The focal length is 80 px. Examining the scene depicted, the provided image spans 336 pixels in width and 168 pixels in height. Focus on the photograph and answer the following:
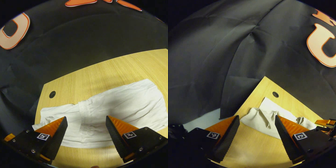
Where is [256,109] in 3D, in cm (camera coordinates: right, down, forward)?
(1.9, 12.9, 31.1)

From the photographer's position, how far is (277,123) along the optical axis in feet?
0.376

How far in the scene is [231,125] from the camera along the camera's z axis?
0.097 meters

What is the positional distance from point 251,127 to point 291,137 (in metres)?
0.223

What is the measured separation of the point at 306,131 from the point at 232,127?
0.107 meters

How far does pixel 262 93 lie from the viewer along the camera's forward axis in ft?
1.460

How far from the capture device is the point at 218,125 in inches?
3.66

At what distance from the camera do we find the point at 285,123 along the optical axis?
0.097m

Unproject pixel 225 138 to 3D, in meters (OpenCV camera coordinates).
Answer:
(-0.034, 0.072, 0.061)

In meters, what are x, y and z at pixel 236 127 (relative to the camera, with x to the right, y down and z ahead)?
(-0.030, 0.090, 0.116)

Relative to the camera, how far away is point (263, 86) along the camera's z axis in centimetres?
50.7

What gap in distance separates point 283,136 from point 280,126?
0.024m

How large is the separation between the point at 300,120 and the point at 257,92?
0.346 meters

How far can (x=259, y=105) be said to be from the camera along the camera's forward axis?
35.5 cm

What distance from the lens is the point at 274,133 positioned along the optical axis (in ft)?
0.777

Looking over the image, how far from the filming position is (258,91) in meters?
0.446

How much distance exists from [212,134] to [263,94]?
0.398 metres
